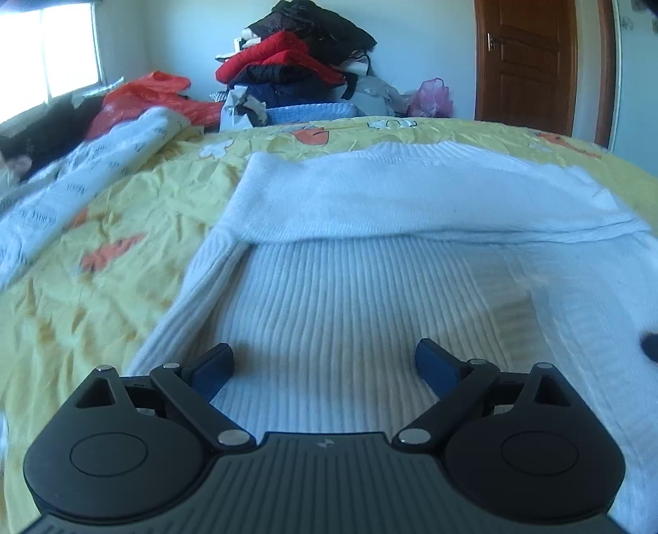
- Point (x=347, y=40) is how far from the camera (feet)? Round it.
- 5ft.
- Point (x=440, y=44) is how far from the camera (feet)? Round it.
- 5ft.
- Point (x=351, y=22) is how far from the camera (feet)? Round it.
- 5ft.
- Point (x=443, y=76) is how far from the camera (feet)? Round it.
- 6ft.
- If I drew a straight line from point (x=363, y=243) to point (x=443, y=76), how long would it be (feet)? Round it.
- 7ft.
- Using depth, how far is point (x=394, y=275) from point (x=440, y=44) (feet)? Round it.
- 7ft.
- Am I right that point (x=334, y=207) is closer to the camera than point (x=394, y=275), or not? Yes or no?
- No.
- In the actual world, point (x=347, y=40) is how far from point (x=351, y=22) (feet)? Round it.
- 1ft.
